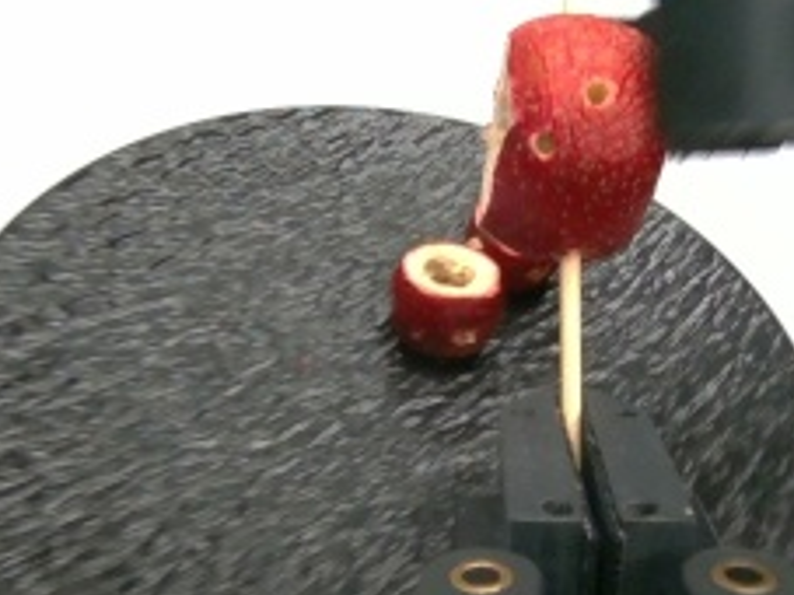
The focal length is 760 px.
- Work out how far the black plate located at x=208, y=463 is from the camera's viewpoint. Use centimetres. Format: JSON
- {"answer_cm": 16.0}
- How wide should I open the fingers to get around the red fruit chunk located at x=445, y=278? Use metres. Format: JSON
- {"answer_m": 0.027}
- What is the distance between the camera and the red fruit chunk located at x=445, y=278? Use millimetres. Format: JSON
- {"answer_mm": 198}
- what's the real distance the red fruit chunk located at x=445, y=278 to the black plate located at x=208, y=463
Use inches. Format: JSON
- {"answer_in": 3.0}
